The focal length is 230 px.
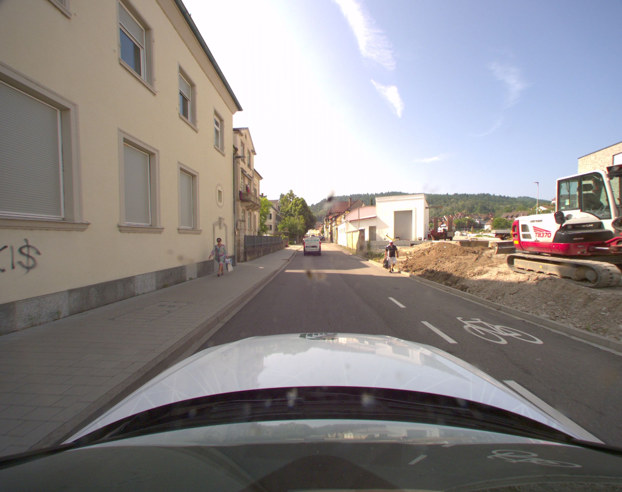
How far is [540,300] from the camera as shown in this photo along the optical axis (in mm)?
5138

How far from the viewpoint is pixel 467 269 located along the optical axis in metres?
8.50

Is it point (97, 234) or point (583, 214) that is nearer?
point (97, 234)

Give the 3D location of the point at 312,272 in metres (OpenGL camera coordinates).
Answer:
(-0.16, -1.42, -12.05)

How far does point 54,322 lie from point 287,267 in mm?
11012

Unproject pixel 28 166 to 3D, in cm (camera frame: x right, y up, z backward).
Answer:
(-492, 132, -399)

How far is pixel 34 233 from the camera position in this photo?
3955 millimetres

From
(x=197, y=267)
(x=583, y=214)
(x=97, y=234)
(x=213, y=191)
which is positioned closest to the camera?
(x=97, y=234)

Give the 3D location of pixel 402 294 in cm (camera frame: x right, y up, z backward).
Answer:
(264, -149, -707)

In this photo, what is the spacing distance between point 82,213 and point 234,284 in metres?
4.43

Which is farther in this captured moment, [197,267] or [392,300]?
[197,267]

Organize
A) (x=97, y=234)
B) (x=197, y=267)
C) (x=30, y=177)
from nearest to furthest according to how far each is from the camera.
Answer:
(x=30, y=177) → (x=97, y=234) → (x=197, y=267)

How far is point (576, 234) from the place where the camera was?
528 cm

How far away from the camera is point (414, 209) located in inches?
1174

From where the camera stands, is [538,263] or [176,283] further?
[176,283]

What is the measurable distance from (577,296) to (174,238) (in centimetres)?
1064

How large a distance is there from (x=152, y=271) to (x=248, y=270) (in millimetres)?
5508

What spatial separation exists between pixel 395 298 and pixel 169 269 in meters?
7.12

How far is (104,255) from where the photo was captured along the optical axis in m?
5.27

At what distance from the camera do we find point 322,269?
43.9ft

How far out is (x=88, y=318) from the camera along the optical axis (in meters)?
4.39

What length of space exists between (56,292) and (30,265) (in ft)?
2.10

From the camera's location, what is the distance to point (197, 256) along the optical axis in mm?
9409
